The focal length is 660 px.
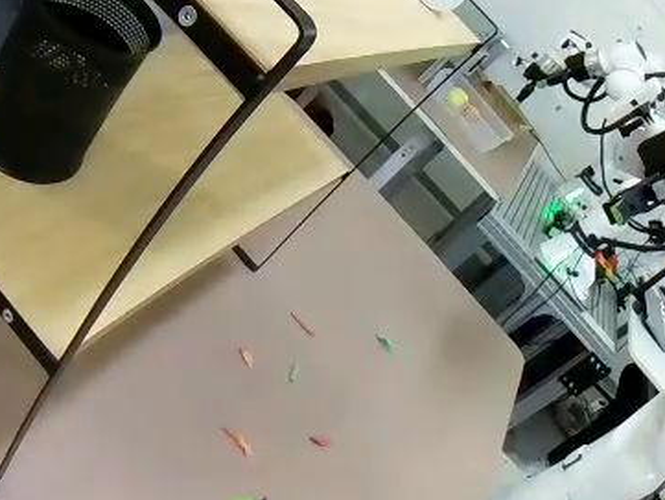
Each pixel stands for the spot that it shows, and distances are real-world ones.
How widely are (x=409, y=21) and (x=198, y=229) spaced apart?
0.669 feet

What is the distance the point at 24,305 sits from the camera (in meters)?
0.320

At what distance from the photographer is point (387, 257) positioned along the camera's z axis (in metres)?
1.028

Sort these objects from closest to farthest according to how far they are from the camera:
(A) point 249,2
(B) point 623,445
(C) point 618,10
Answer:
(A) point 249,2 → (B) point 623,445 → (C) point 618,10

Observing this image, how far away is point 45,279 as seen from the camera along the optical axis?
0.339 m

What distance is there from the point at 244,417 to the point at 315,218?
0.414m

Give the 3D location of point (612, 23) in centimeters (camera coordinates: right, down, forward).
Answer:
(135.7, -118.5, 302.5)

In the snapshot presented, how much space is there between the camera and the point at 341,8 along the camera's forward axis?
345mm

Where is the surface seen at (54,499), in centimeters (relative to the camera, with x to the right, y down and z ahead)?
(-20.4, 16.8, 42.5)

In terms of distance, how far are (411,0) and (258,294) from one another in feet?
1.267

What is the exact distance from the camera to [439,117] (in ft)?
5.974

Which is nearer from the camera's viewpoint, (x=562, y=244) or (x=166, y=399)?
(x=166, y=399)

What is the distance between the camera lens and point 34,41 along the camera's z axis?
326 mm

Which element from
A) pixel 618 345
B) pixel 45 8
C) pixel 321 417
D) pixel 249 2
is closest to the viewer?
pixel 249 2

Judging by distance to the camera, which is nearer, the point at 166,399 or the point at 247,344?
the point at 166,399

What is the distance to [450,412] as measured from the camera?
83.6 centimetres

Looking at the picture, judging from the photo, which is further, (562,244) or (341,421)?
(562,244)

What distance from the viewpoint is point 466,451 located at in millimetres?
798

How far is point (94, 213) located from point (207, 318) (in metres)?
0.288

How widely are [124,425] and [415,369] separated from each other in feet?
1.454

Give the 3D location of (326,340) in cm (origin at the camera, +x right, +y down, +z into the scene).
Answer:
(-0.7, 10.5, 77.2)

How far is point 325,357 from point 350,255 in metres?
0.243

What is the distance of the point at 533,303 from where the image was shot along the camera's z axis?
5.851 ft
